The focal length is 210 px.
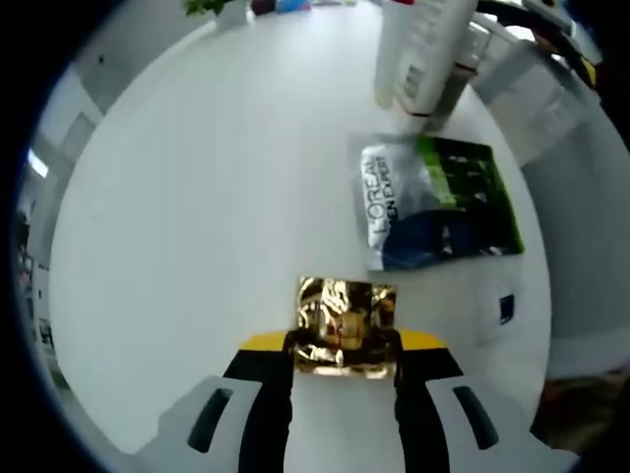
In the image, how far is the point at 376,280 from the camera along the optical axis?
0.133 metres

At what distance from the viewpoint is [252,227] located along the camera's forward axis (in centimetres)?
14.5

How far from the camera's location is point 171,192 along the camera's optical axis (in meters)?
0.156

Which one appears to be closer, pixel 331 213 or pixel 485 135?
pixel 331 213

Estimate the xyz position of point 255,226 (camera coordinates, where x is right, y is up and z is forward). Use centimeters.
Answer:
(-5.8, 1.2, 14.5)

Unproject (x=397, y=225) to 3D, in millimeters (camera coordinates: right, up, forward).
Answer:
(43, 12, 141)

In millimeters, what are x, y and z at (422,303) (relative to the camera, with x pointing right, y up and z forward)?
(60, -41, 129)

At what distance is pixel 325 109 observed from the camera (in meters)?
0.178

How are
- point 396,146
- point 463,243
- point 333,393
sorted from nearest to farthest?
point 333,393
point 463,243
point 396,146

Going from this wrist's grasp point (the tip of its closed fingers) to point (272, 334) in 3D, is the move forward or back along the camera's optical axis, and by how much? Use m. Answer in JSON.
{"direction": "back", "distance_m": 0.031}

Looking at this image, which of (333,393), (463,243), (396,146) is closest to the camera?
(333,393)

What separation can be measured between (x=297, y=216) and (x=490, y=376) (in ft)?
0.675

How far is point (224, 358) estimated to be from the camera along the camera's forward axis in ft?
0.388

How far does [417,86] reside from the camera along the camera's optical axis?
109 mm

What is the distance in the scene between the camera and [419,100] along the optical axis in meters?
0.120

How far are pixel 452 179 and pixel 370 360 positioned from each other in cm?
15.3

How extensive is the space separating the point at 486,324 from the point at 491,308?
1.3 centimetres

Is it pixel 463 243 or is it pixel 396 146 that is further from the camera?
pixel 396 146

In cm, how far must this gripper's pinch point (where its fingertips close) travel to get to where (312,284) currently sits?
2.7

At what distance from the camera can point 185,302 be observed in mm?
129

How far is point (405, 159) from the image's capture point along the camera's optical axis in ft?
0.515

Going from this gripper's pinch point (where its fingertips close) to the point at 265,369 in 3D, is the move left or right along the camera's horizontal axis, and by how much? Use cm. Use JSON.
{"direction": "left", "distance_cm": 2.5}

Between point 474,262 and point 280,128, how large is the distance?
20.5 centimetres

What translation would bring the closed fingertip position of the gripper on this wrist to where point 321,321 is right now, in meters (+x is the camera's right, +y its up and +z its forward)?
(-0.006, 0.001, 0.001)

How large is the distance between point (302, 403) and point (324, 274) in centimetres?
9.3

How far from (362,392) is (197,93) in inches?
16.43
